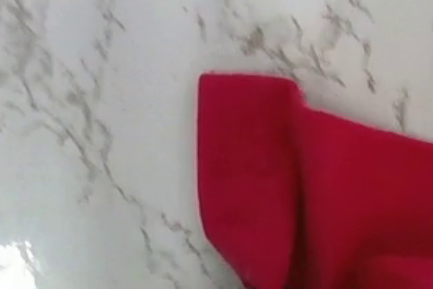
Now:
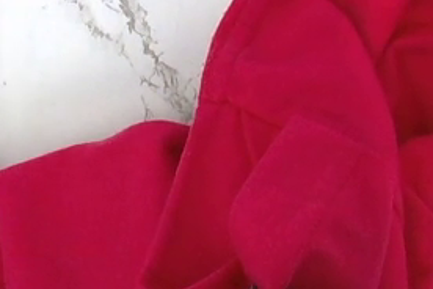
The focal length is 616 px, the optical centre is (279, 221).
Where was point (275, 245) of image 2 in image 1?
moved
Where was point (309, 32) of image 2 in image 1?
out of view
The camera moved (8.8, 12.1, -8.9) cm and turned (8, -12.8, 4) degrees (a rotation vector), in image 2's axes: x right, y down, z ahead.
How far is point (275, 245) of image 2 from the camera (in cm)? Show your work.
Same point in image 1: it moved, so can't triangulate
Depth: about 15.0 cm
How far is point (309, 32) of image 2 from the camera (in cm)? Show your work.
Same point in image 1: out of view, so can't triangulate
Depth: about 19.0 cm
